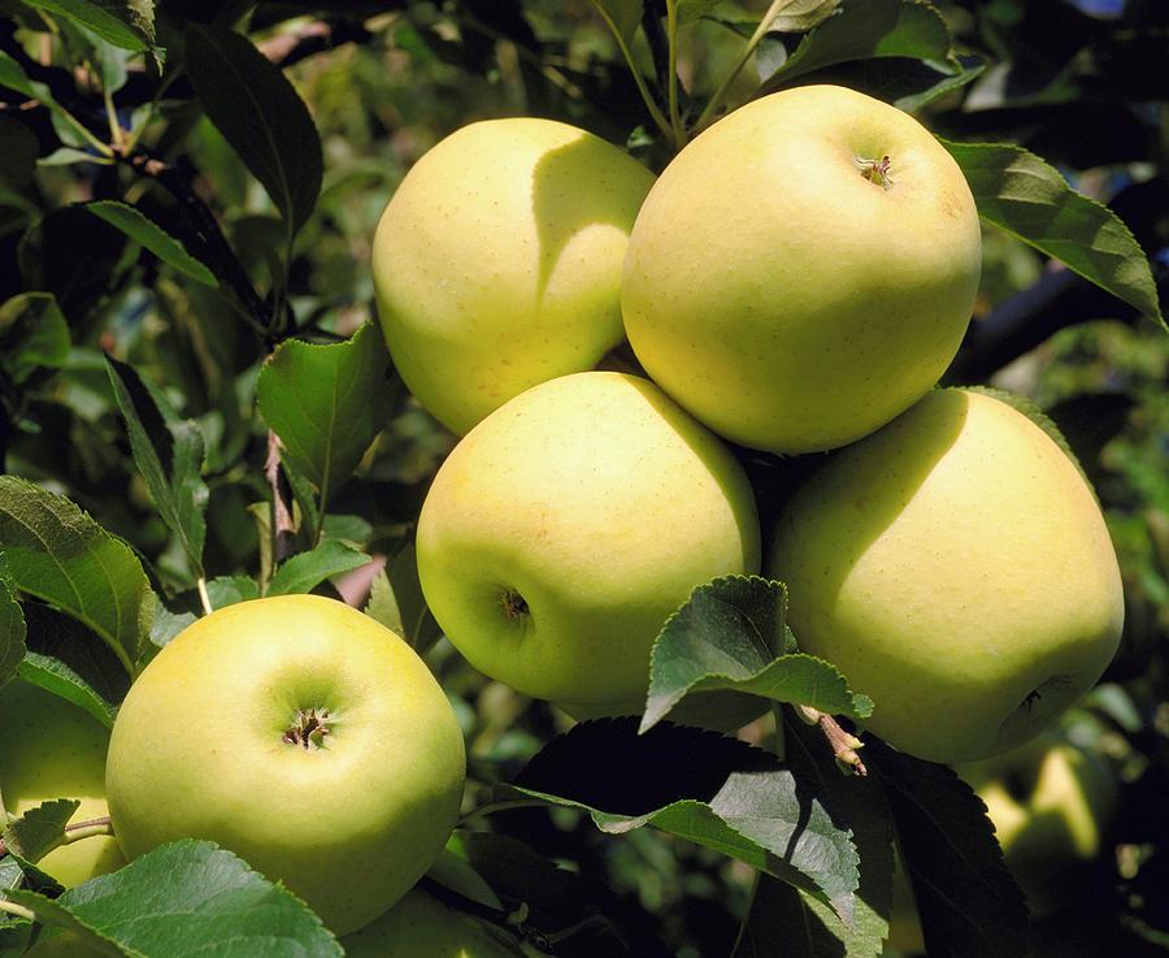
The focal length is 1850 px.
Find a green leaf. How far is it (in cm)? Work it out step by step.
Pixel: (699, 798)
Edges: (546, 746), (857, 858)
Apparent size = √((857 - 546)² + (858 - 746)²) = 331 px
Actual size ≈ 6.9 cm
Depth = focal length × actual size / apparent size = 1850 × 6.9 / 331 = 38.6 cm
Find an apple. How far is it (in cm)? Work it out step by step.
Pixel: (954, 577)
Edges: (881, 429), (1031, 736)
Apparent size = √((1031 - 881)² + (736 - 429)²) = 342 px
Actual size ≈ 7.3 cm
Depth = focal length × actual size / apparent size = 1850 × 7.3 / 342 = 39.5 cm
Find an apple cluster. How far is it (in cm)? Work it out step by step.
Pixel: (731, 367)
Edges: (389, 206), (1111, 647)
Apparent size = √((1111 - 389)² + (647 - 206)²) = 846 px
Actual size ≈ 17.9 cm
Depth = focal length × actual size / apparent size = 1850 × 17.9 / 846 = 39.1 cm
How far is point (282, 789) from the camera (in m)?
0.351
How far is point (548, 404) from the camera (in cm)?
39.5
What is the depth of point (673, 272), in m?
0.385
